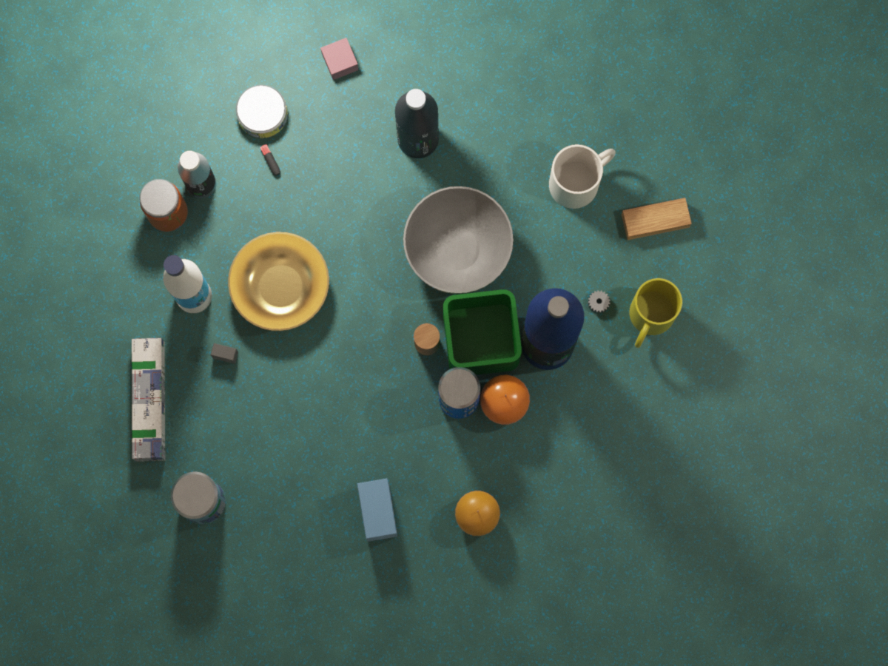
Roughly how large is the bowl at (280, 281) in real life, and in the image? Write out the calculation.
Real span ≈ 16.4 cm
Edges: (228, 281), (328, 281)
Span in pixels = 328 - 228 = 100 px
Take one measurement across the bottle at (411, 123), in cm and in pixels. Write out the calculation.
Real span ≈ 6.8 cm
Edges: (396, 123), (438, 123)
Span in pixels = 438 - 396 = 42 px
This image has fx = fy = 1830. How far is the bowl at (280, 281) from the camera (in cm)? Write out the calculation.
Distance = focal length * real span / span in pixels = 1830 * 16.4 / 100 = 300.1 cm
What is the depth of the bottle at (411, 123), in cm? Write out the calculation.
Distance = focal length * real span / span in pixels = 1830 * 6.8 / 42 = 296.3 cm
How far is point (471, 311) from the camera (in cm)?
303.3
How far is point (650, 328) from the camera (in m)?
2.974
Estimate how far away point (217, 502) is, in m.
2.886
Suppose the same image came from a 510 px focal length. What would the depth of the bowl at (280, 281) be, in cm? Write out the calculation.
Distance = focal length * real span / span in pixels = 510 * 16.4 / 100 = 83.6 cm
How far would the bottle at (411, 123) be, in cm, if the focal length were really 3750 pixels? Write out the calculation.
Distance = focal length * real span / span in pixels = 3750 * 6.8 / 42 = 607.1 cm
